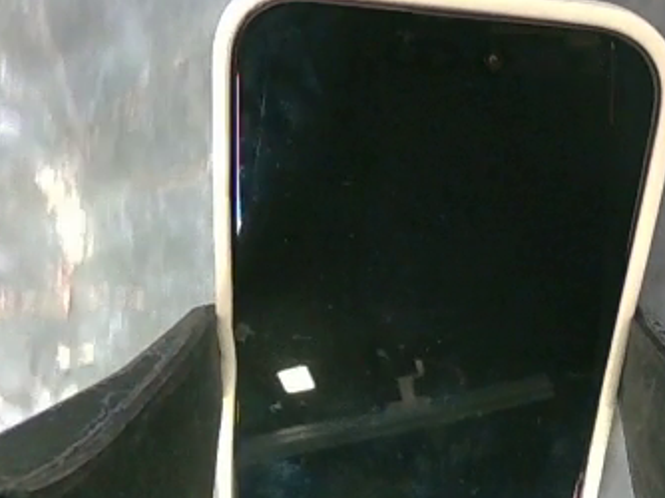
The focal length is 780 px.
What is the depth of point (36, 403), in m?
0.18
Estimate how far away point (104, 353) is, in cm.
17.3
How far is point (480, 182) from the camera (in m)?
0.13
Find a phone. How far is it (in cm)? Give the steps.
Location: (441, 156)
Endpoints: (220, 316), (621, 348)
Span in pixels = √((621 - 220)² + (348 - 316)²) = 402 px
Physical span ≈ 7.2 cm
Depth = focal length · physical span / span in pixels = 780 · 7.2 / 402 = 14.0 cm
